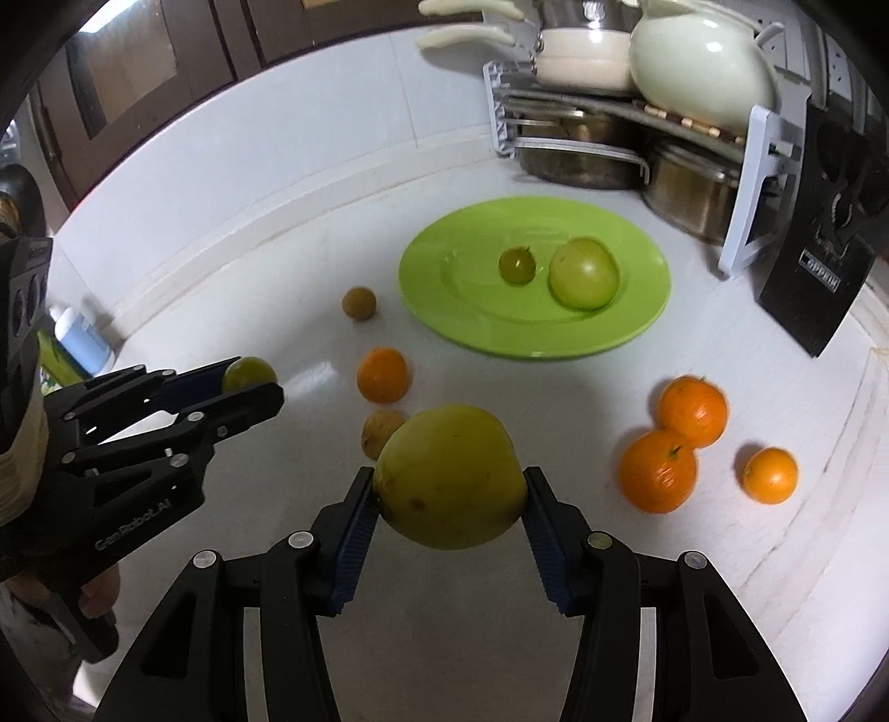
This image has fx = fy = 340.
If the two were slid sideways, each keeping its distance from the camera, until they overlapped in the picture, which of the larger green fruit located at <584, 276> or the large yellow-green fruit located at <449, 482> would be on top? The large yellow-green fruit.
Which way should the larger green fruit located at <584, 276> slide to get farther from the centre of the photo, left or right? Right.
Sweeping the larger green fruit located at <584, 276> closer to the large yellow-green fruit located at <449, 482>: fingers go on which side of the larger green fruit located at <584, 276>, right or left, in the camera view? Right.
